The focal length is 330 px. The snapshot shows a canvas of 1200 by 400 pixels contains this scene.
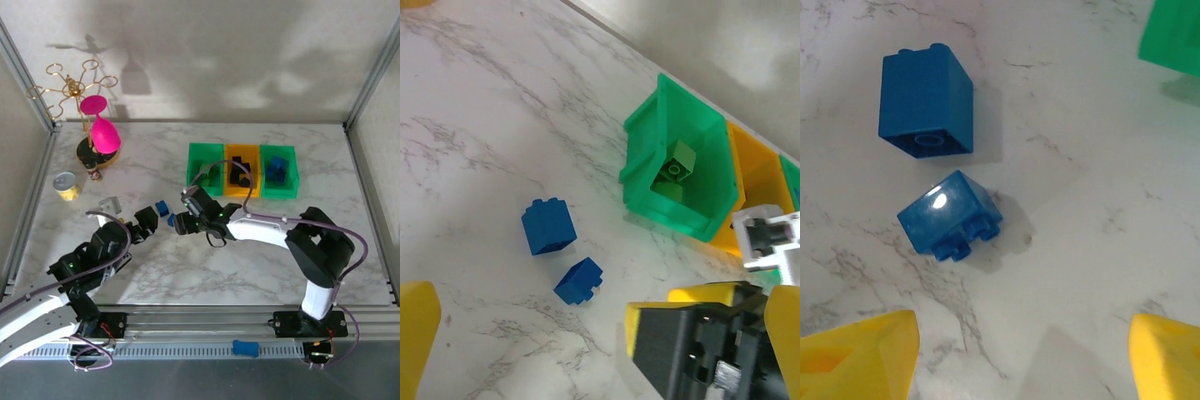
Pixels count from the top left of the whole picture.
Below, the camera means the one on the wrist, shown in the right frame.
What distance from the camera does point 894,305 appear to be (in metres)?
0.16

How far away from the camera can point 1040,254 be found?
14.6 centimetres

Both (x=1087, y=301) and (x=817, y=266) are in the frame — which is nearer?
(x=1087, y=301)

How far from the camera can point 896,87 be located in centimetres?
14.5

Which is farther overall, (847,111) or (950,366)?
(847,111)

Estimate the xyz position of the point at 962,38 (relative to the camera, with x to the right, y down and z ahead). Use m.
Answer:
(-0.020, -0.087, 0.178)

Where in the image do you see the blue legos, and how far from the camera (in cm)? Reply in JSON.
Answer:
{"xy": [926, 103], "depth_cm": 13.9}

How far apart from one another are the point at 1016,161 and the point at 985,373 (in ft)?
0.32

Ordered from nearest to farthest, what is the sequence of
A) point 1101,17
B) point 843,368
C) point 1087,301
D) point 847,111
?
point 843,368 → point 1087,301 → point 1101,17 → point 847,111

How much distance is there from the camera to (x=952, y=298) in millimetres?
153

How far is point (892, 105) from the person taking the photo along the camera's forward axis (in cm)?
14.4

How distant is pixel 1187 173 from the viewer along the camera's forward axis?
135 mm

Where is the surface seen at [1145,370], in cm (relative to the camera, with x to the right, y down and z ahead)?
(3.6, 4.3, 7.9)

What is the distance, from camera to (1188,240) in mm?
130

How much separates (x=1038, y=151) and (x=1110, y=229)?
0.05 metres

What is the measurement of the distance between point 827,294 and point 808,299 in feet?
0.04

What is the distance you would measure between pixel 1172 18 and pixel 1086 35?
0.06 m

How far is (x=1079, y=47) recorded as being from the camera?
0.521 ft
